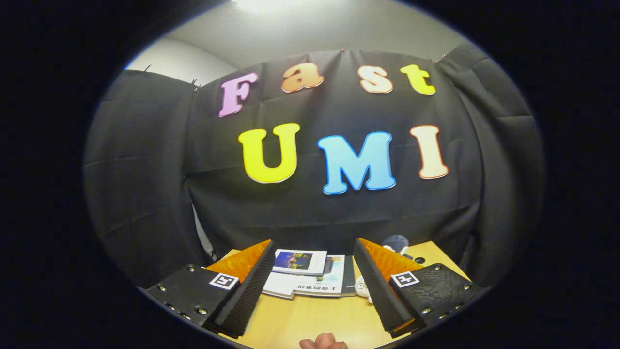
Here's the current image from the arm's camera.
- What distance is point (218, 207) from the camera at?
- approximately 874 mm
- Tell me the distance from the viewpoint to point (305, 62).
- approximately 708 mm
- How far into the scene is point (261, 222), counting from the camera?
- approximately 829 mm
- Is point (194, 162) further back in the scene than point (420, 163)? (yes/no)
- yes
